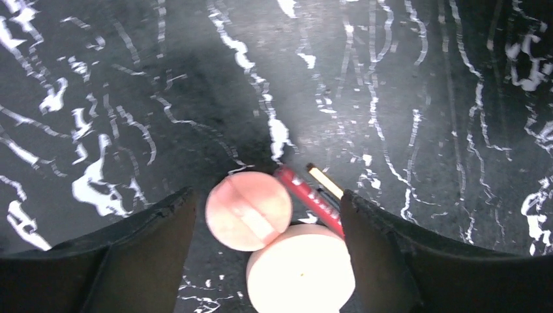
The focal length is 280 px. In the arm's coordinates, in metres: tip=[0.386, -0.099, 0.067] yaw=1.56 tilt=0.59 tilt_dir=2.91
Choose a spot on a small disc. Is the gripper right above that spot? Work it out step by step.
Small disc: pixel (248, 209)
Where the gripper would land: (257, 164)
Error right in the picture ≈ -0.007 m
Error up in the picture ≈ -0.028 m
Picture right, in the arm's axes = (cos(yaw), sin(yaw)) = (cos(1.56), sin(1.56)) = (0.011, 1.000)
Picture up, in the arm's axes = (-sin(yaw), cos(yaw)) = (-1.000, 0.011)
Move = error right · picture right + error up · picture up = -0.007 · (0.011, 1.000) + (-0.028) · (-1.000, 0.011) = (0.028, -0.007) m
New position = tip + move = (0.386, -0.099) + (0.028, -0.007) = (0.414, -0.106) m
Length of the move = √(0.028² + (-0.007)²) = 0.029 m
Lined up (within 0.02 m)? 0.029 ≥ 0.02, so no
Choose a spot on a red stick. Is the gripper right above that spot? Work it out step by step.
Red stick: pixel (310, 199)
Where the gripper would land: (257, 164)
Error right in the picture ≈ 0.036 m
Error up in the picture ≈ -0.024 m
Picture right, in the arm's axes = (cos(yaw), sin(yaw)) = (cos(1.56), sin(1.56)) = (0.011, 1.000)
Picture up, in the arm's axes = (-sin(yaw), cos(yaw)) = (-1.000, 0.011)
Move = error right · picture right + error up · picture up = 0.036 · (0.011, 1.000) + (-0.024) · (-1.000, 0.011) = (0.024, 0.036) m
New position = tip + move = (0.386, -0.099) + (0.024, 0.036) = (0.410, -0.063) m
Length of the move = √(0.024² + 0.036²) = 0.043 m
Lined up (within 0.02 m)? 0.043 ≥ 0.02, so no
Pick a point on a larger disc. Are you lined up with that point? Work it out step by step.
Larger disc: pixel (301, 271)
Where the gripper would land: (257, 164)
Error right in the picture ≈ 0.032 m
Error up in the picture ≈ -0.084 m
Picture right, in the arm's axes = (cos(yaw), sin(yaw)) = (cos(1.56), sin(1.56)) = (0.011, 1.000)
Picture up, in the arm's axes = (-sin(yaw), cos(yaw)) = (-1.000, 0.011)
Move = error right · picture right + error up · picture up = 0.032 · (0.011, 1.000) + (-0.084) · (-1.000, 0.011) = (0.084, 0.031) m
New position = tip + move = (0.386, -0.099) + (0.084, 0.031) = (0.470, -0.068) m
Length of the move = √(0.084² + 0.031²) = 0.090 m
Lined up (within 0.02 m)? 0.090 ≥ 0.02, so no
